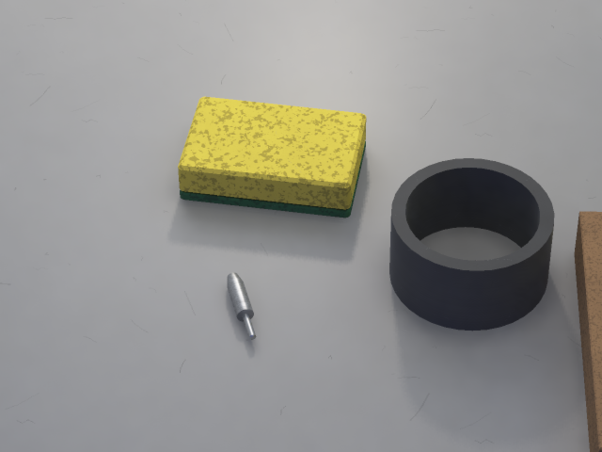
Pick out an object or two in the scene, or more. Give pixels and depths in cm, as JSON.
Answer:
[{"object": "sponge", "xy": [273, 156], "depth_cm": 120.1}]

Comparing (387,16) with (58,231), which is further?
(387,16)

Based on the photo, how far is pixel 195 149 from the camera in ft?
3.96

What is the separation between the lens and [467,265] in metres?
1.10

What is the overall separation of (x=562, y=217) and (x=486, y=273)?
0.378ft

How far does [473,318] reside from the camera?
1128mm

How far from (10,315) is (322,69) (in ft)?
0.93

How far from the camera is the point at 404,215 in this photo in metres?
1.13

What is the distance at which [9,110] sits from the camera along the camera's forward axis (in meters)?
1.27

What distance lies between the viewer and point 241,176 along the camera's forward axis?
119.2cm

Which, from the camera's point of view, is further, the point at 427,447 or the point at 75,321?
the point at 75,321

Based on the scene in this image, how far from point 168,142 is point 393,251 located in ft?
0.61

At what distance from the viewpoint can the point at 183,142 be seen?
125.2 centimetres

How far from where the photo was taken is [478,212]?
118.6 centimetres

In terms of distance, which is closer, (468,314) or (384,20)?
(468,314)

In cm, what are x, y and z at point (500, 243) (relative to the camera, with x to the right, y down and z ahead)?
(11.8, 1.0, 118.5)

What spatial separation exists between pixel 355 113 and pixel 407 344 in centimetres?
17.0

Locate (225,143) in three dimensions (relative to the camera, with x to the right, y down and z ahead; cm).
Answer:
(-4.6, -5.0, 121.0)
